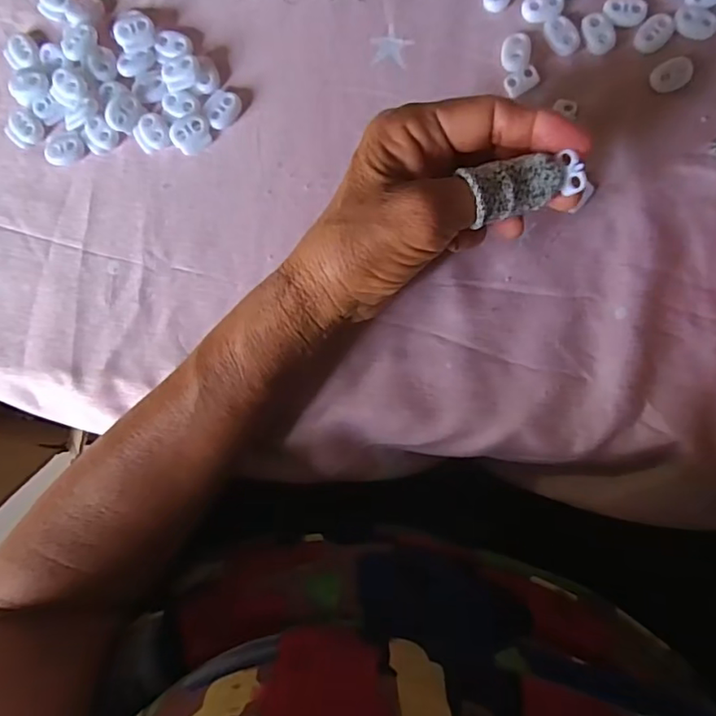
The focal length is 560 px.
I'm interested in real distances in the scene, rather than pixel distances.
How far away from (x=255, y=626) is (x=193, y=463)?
0.076 meters

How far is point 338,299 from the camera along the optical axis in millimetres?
241

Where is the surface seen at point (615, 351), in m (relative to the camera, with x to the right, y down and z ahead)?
(0.131, -0.004, 0.282)

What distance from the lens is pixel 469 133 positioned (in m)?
0.235

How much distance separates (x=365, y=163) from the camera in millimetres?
234

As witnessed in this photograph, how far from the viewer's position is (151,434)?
260 mm

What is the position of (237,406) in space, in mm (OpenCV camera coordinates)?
(-55, 22, 259)

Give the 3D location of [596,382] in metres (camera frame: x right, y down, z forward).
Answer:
(0.122, 0.012, 0.284)

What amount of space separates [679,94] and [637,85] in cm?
2.3

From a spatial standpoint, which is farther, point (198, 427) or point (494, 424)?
point (494, 424)

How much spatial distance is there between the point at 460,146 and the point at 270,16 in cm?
16.3

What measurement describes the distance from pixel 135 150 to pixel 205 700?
277 mm

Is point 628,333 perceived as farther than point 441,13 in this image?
No

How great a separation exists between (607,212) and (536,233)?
3.8cm

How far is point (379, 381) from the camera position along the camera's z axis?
11.56 inches

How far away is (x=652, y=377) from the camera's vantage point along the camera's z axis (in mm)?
280

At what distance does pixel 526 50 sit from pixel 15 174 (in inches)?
11.70

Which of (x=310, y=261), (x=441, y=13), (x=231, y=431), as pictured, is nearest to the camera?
(x=310, y=261)

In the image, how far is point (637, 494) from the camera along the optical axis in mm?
292

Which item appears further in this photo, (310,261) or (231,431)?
(231,431)

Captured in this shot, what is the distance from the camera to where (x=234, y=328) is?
9.93 inches

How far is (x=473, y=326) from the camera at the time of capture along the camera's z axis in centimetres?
29.2

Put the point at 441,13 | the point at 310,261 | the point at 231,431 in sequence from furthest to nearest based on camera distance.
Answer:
the point at 441,13 > the point at 231,431 > the point at 310,261
